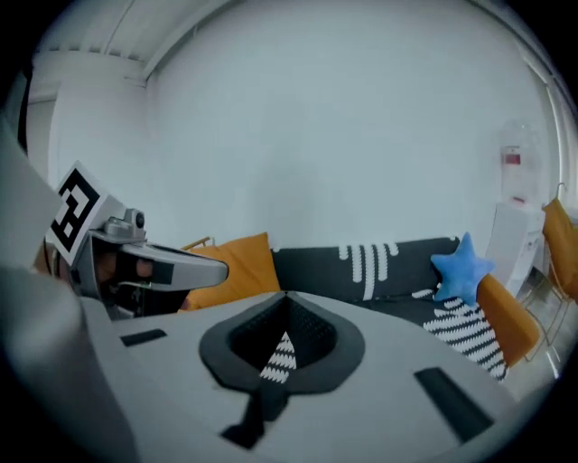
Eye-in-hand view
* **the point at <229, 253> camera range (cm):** 72.2
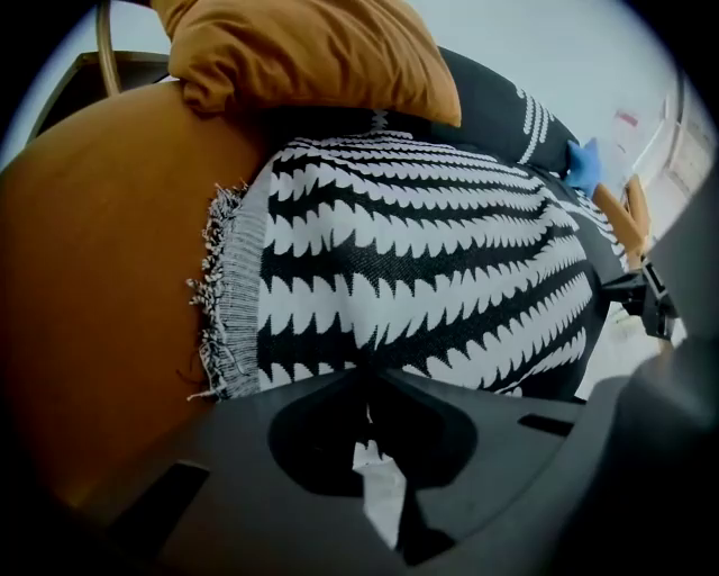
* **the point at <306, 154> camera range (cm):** 18.1
